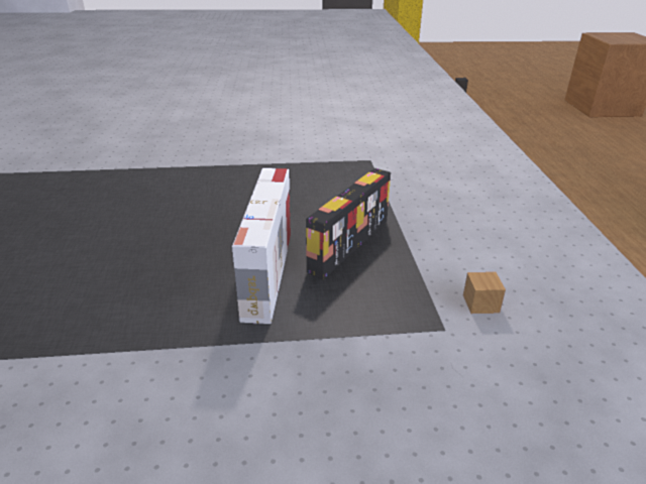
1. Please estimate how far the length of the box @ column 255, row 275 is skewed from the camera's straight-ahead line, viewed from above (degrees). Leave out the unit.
3
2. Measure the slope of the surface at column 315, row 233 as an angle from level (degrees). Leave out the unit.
90
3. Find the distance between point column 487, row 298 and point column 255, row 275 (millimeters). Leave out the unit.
173
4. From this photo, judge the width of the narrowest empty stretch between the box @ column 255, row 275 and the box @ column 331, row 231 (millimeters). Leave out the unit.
20
